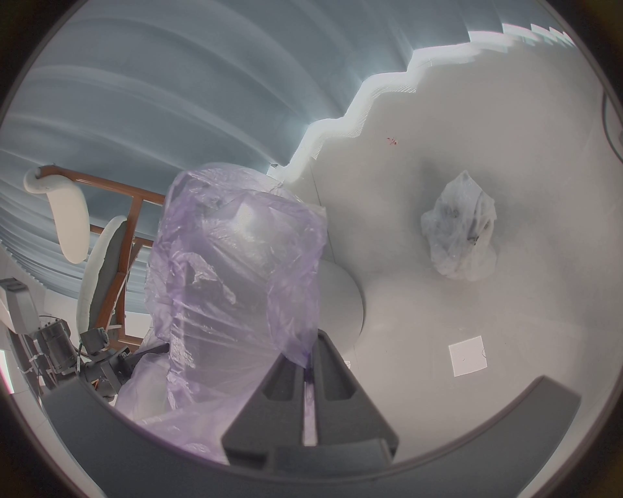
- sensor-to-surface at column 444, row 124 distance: 21 cm
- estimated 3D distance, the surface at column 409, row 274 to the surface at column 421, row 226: 7 cm
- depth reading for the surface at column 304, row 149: 50 cm
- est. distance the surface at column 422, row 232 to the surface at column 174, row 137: 64 cm
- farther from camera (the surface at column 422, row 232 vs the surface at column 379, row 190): the surface at column 379, row 190
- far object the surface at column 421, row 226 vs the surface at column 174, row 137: the surface at column 174, row 137
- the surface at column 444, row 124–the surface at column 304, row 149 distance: 40 cm
